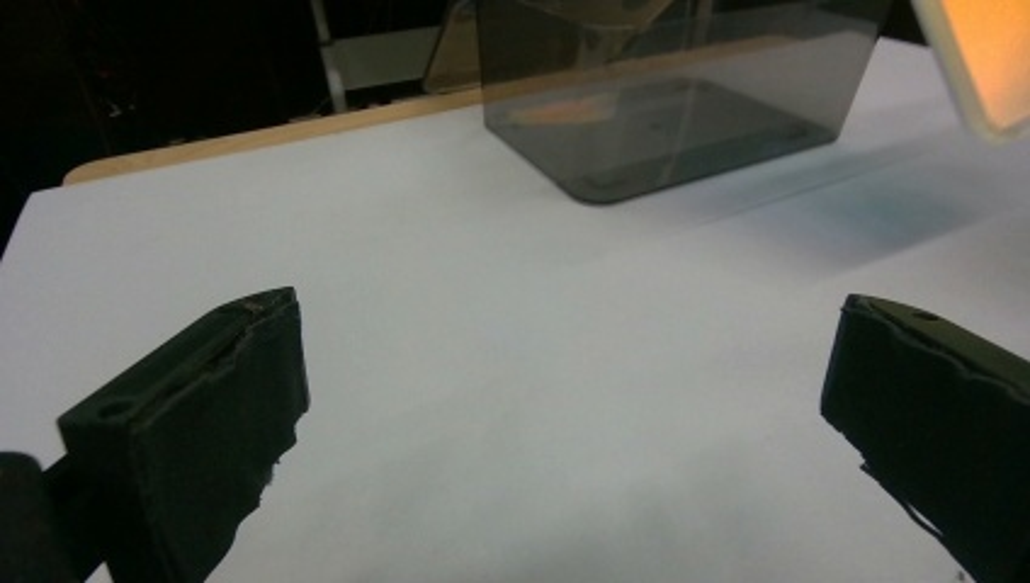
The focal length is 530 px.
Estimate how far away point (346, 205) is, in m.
0.324
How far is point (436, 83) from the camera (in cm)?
49.0
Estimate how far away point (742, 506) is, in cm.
16.8
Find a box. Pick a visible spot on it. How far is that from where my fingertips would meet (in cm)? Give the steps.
Where the fingertips would meet: pixel (560, 327), depth ≈ 11.4 cm
Box: pixel (649, 93), depth ≈ 28.1 cm
Ahead = object depth - fingertip depth = 28.1 - 11.4 = 16.7 cm
Right of the fingertips ≈ 6.2 cm
Down from the fingertips ≈ -11.3 cm
Straight-line distance = √(ahead² + right² + down²) = √(16.7² + 6.2² + (-11.3)²) = 21.1 cm
